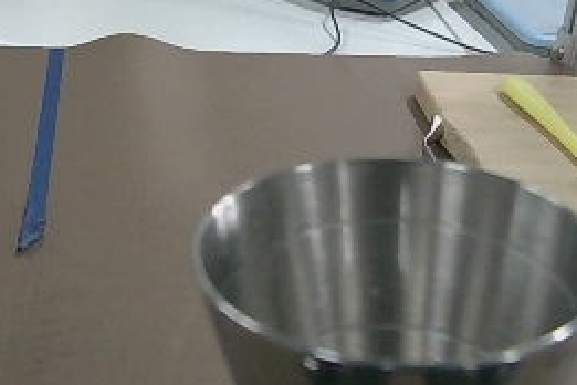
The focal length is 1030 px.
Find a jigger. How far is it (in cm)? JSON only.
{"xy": [403, 306], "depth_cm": 16.6}
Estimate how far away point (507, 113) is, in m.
0.632
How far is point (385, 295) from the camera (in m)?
0.166
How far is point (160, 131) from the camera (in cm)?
60.7
